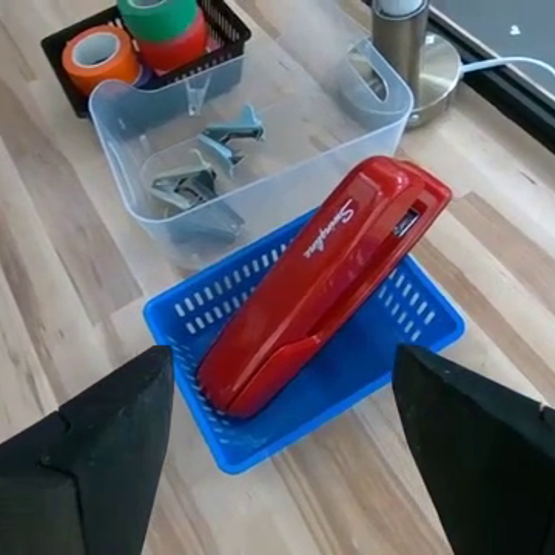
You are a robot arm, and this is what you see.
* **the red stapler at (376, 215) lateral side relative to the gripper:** right
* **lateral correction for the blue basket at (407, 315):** right
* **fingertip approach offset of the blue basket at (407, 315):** 18.7 cm
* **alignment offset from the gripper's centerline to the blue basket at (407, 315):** right 9.0 cm; down 7.6 cm
